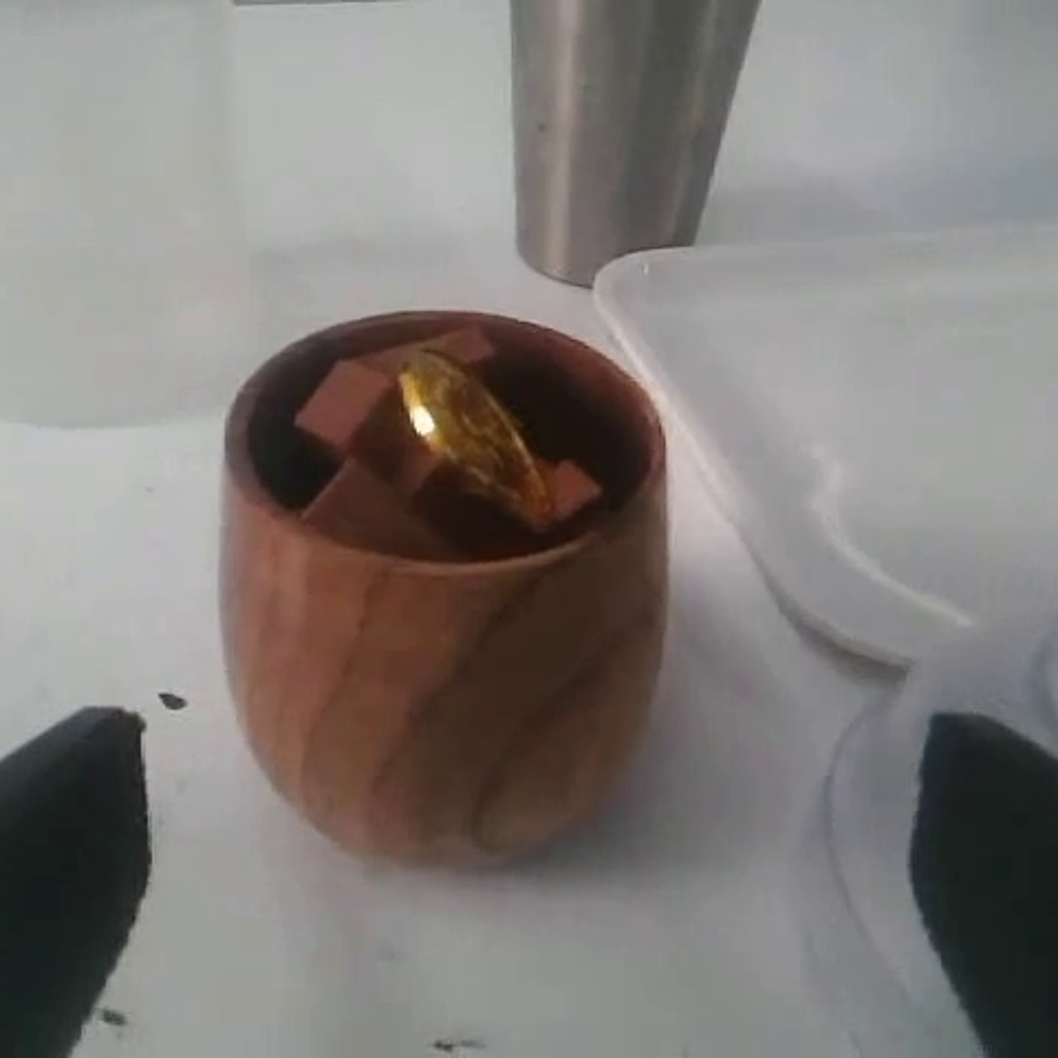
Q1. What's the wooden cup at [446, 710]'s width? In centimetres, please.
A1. approximately 6.7 cm

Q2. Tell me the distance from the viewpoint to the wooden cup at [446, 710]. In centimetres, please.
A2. approximately 15.0 cm

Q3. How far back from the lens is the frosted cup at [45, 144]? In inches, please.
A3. approximately 9.6 in

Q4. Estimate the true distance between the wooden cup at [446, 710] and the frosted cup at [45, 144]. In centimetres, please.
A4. approximately 17.0 cm

